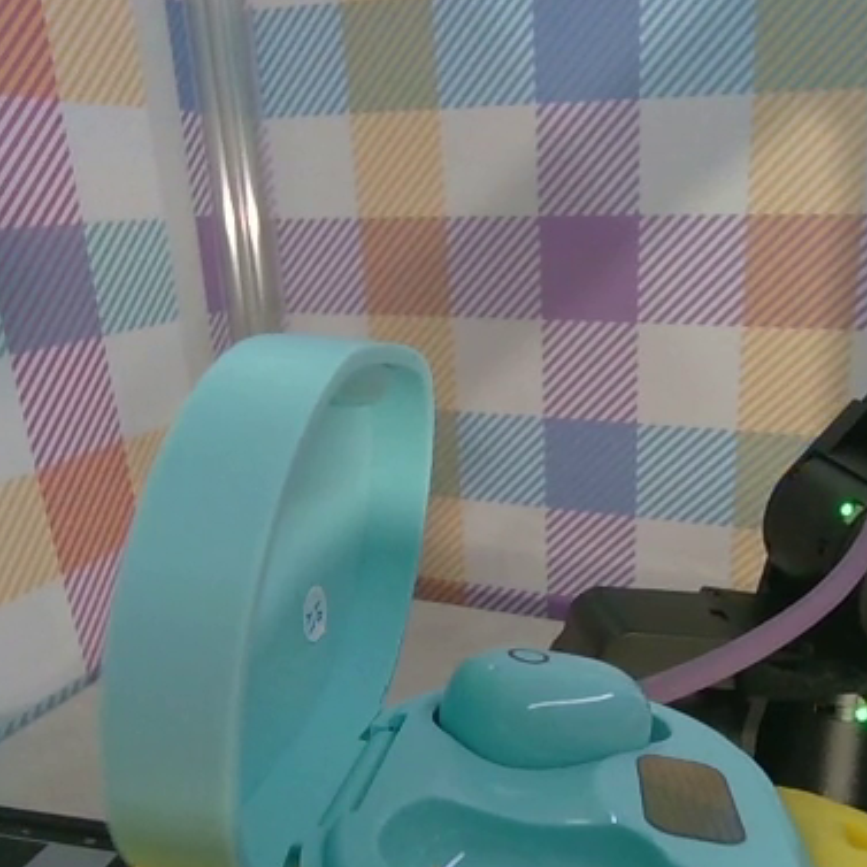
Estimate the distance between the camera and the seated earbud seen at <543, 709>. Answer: roughly 0.080 m
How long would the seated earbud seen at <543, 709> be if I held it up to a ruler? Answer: roughly 0.020 m
